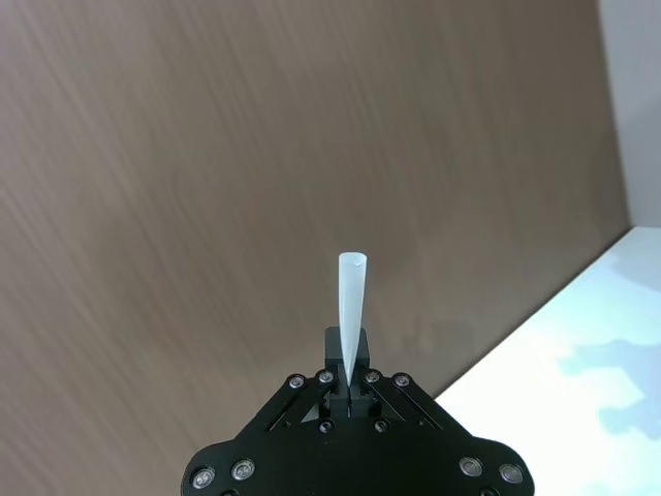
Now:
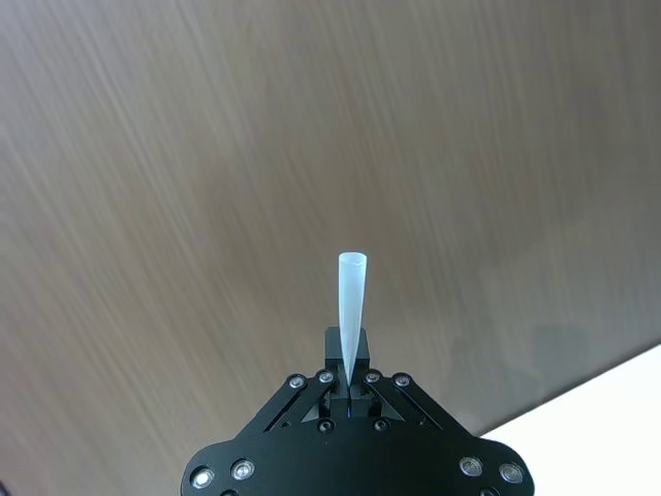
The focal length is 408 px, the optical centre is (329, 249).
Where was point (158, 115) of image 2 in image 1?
[36, 174]
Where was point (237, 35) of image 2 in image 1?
[115, 91]
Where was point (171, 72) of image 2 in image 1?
[47, 130]
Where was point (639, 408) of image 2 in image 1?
[511, 381]
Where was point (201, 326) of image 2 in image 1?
[107, 382]
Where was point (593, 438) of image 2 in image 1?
[480, 414]
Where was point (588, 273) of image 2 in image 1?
[459, 274]
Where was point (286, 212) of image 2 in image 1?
[184, 256]
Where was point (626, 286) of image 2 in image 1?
[489, 281]
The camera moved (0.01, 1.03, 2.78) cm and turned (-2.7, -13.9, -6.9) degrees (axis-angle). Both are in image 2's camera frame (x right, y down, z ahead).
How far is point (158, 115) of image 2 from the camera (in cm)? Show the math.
Same point in image 1: (36, 174)
Lens distortion: small
With the camera's turn undone = (36, 174) rotated by (2.7, 13.9, 6.9) degrees = (174, 139)
Shift in y = 139 - 115 = 24 px
Pixels from centre = 139 - 249 = -110 px
Depth = (focal length × move down - pixels from centre × move ahead) / shift = (408 × 1.03 - (-110) × 2.78) / 24 = (420.24 - (-305.8)) / 24 = 726.04 / 24 = 30.3 cm
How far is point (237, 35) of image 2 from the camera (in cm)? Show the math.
Same point in image 1: (115, 91)
Lens distortion: small
With the camera's turn undone = (115, 91) rotated by (2.7, 13.9, 6.9) degrees = (245, 65)
Shift in y = 65 - 35 = 30 px
Pixels from centre = 65 - 249 = -184 px
Depth = (focal length × move down - pixels from centre × move ahead) / shift = (408 × 1.03 - (-184) × 2.78) / 30 = (420.24 - (-511.52)) / 30 = 931.76 / 30 = 31.1 cm
